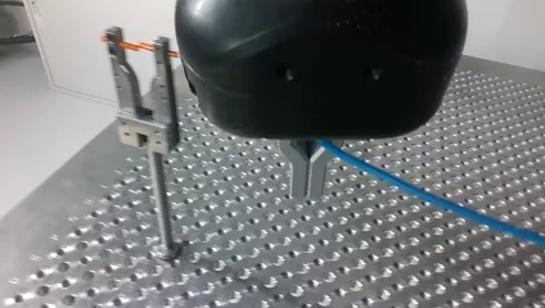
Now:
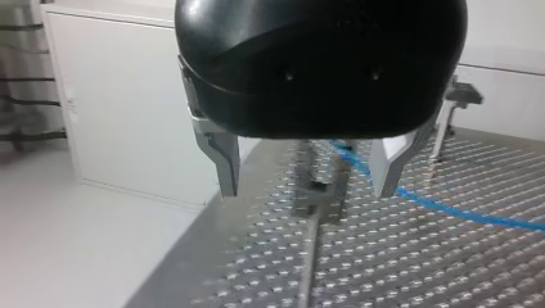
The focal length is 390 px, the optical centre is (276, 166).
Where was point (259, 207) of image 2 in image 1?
hidden
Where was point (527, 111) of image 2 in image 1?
[509, 28]
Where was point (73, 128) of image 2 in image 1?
[40, 32]
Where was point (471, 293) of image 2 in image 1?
[353, 218]
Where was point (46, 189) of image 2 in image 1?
[20, 96]
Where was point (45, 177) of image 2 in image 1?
[19, 84]
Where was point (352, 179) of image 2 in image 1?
hidden
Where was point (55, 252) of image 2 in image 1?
[30, 159]
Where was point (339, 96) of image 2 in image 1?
on the gripper
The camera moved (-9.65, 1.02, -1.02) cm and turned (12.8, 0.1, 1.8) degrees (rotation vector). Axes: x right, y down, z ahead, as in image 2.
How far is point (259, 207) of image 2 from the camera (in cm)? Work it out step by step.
In image 1: hidden, so can't triangulate
Estimated depth ≈ 42.6 cm
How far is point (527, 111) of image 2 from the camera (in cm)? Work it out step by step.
In image 1: (509, 28)
Lens distortion: small
Corrected for the turn = (509, 28) rotated by (-12.8, -0.1, -1.8) degrees = (493, 114)
Disparity in x = 493 - 527 = -34 px
Pixels from centre = 493 - 276 = 217 px
Depth = (focal length * move right - pixels from centre * move ahead) / disparity = (390 * (-9.65) - 217 * (-1.02)) / (-34) = (-3763.5 - (-221.34)) / (-34) = -3542.16 / (-34) = 104.2 cm
